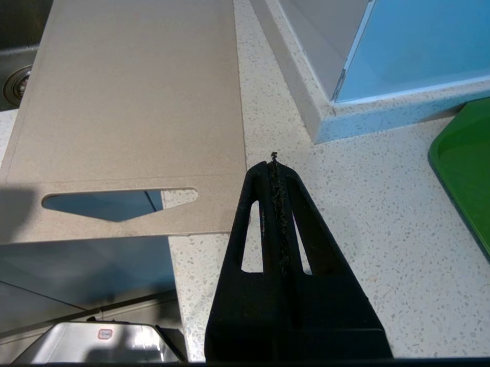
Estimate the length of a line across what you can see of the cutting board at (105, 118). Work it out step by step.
Real size ≈ 25.6 cm
Endpoints: (15, 123), (241, 111)
Size in pixels = √((241 - 15)² + (123 - 111)²) = 226 px
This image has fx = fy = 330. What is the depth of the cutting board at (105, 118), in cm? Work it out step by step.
Distance from the camera = focal length × real size / size in pixels = 330 × 25.6 / 226 = 37.4 cm
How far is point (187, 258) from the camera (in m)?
0.303
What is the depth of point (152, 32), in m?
0.436
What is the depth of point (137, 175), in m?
0.338
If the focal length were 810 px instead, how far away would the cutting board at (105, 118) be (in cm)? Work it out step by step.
Distance from the camera = focal length × real size / size in pixels = 810 × 25.6 / 226 = 91.8 cm
